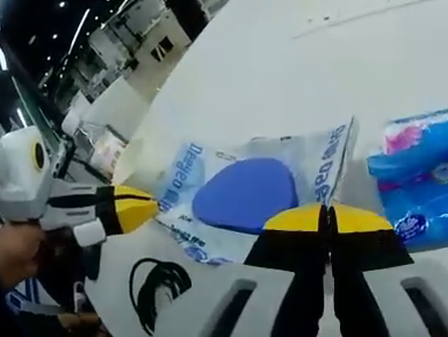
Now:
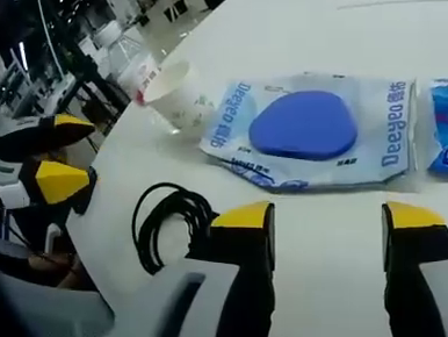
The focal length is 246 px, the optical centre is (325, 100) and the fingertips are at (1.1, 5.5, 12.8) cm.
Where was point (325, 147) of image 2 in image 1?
[259, 219]
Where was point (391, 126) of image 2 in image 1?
[317, 194]
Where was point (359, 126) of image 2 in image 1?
[298, 195]
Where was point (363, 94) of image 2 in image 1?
[304, 157]
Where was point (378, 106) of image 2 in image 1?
[314, 168]
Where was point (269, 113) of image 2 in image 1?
[216, 183]
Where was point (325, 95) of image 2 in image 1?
[266, 161]
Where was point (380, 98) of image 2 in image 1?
[317, 157]
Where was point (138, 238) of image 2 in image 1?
[137, 304]
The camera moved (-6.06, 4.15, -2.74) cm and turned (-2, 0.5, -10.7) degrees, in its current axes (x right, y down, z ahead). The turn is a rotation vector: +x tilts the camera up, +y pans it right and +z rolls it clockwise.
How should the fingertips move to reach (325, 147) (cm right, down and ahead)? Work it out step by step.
Same point in image 1: (259, 219)
Lens distortion: too large to triangulate
Depth: about 20.7 cm
Right of the camera = (x - centre x) * depth / focal length = (325 - 325) * 20.7 / 246 = 0.0 cm
Down from the camera = (y - centre y) * depth / focal length = (147 - 100) * 20.7 / 246 = 4.0 cm
From the fingertips = (right, down, depth) - fingertips = (0.0, 4.0, 20.7) - (1.1, 5.5, 12.8) = (-1.1, -1.5, 7.9) cm
Between the fingers? no
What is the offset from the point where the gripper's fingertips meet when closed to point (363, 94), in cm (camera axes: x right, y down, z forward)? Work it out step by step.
Same point in image 1: (304, 157)
Lens distortion: small
Without the rotation = (304, 157) rotated by (2, -0.5, 10.7) degrees = (293, 143)
Shift in x = 293 - 363 = -70 px
Pixels from centre = 293 - 325 = -32 px
Depth = (focal length * move right - pixels from centre * move ahead) / shift = (246 * (-6.06) - (-32) * (-2.74)) / (-70) = (-1490.76 - 87.68) / (-70) = -1578.44 / (-70) = 22.5 cm
Right of the camera = (x - centre x) * depth / focal length = (363 - 325) * 22.5 / 246 = 3.5 cm
Down from the camera = (y - centre y) * depth / focal length = (94 - 100) * 22.5 / 246 = -0.5 cm
From the fingertips = (right, down, depth) - fingertips = (3.5, -0.5, 22.5) - (1.1, 5.5, 12.8) = (2.4, -6.0, 9.7) cm
Between the fingers? no
